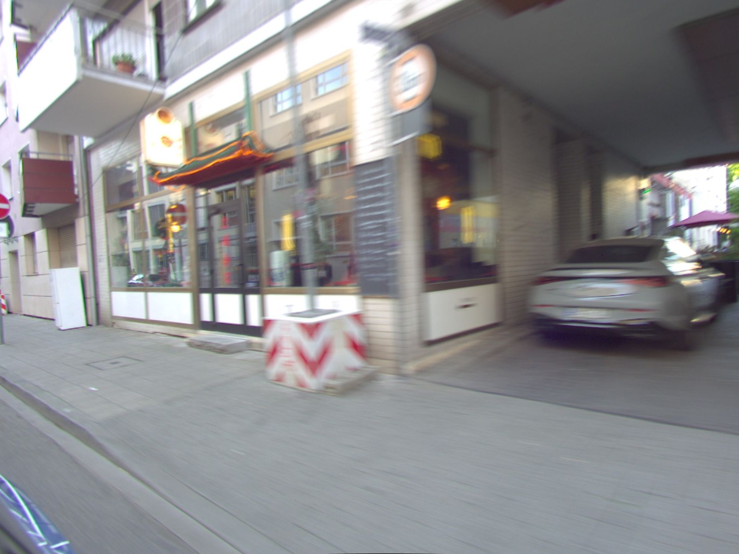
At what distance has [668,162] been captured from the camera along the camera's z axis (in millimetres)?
13941

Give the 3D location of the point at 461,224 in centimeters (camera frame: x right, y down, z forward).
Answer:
(146, -81, 724)

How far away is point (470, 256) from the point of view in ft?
23.1

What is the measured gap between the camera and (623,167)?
12650 mm

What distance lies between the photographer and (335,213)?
20.9 feet

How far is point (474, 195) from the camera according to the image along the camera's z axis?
710cm

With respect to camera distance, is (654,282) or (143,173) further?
(143,173)

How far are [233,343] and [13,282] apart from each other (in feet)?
51.0

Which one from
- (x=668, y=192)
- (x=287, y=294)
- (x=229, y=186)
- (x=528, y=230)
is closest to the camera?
(x=287, y=294)

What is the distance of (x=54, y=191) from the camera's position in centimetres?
1171

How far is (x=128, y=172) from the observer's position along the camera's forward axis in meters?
11.0

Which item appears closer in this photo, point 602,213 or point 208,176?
point 208,176

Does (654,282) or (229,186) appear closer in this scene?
(654,282)

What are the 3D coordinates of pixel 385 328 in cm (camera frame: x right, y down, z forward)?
(19, 58, 536)

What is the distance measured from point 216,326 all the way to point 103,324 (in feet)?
17.9

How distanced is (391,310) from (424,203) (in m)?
1.28

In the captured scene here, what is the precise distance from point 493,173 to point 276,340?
4.03m

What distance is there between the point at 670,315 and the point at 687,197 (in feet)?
69.5

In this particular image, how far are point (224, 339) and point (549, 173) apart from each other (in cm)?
642

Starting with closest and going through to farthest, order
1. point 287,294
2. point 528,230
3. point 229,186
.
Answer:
point 287,294 → point 528,230 → point 229,186

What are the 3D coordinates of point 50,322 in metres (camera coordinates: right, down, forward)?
(-9.61, 1.32, 14.31)

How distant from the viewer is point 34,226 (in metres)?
15.1

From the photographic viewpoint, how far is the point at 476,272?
25.6 ft
